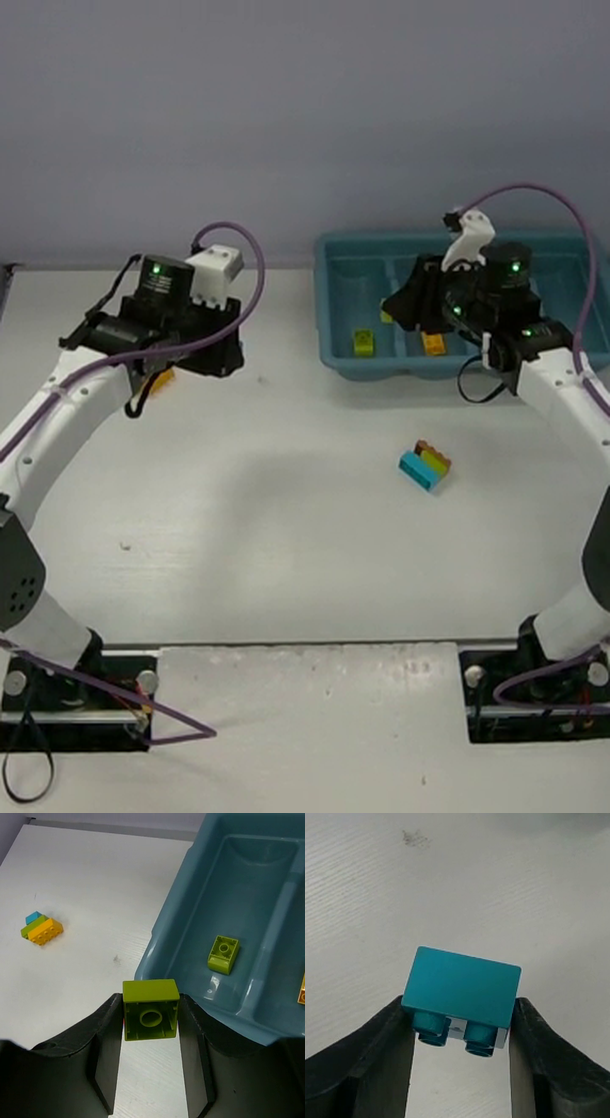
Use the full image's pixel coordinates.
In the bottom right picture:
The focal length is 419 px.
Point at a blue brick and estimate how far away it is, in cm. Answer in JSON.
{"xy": [462, 979], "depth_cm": 12.0}
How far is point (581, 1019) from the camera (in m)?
0.36
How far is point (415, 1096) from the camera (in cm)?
34.6
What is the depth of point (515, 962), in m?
0.35
